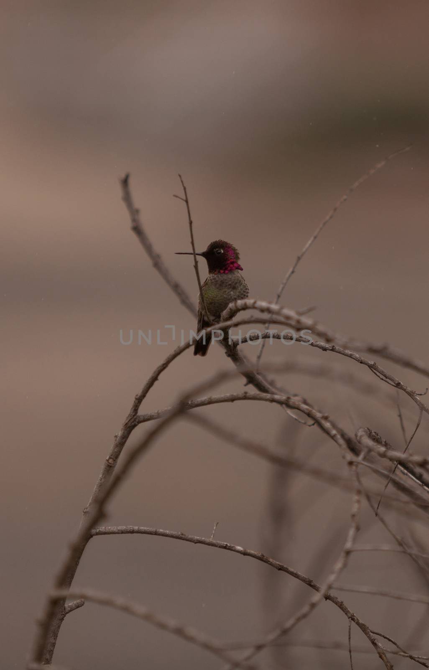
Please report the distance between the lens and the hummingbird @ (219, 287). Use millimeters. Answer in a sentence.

I'd say 727 mm.

